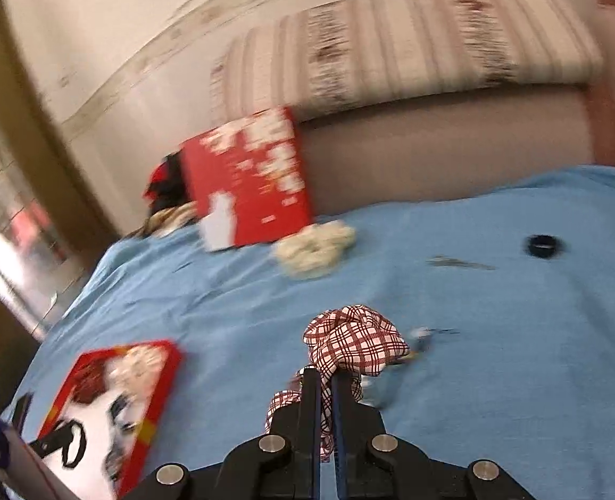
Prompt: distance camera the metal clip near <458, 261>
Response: 38.3 cm

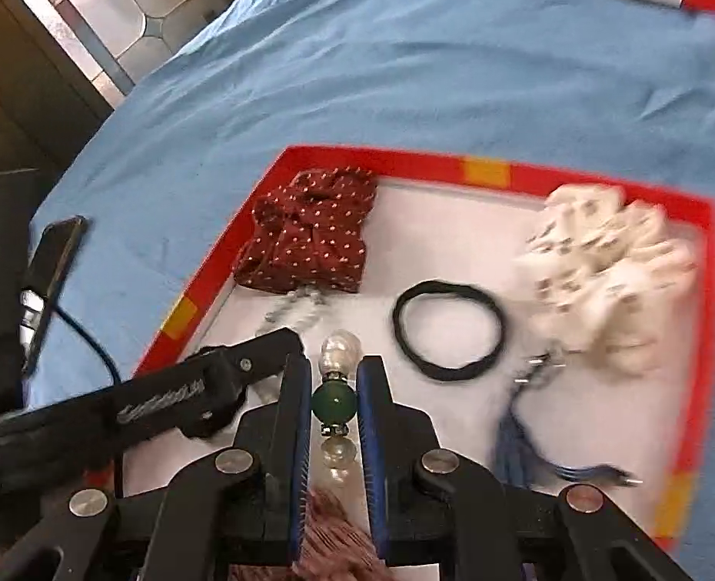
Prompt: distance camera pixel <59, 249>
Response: 37.7 cm

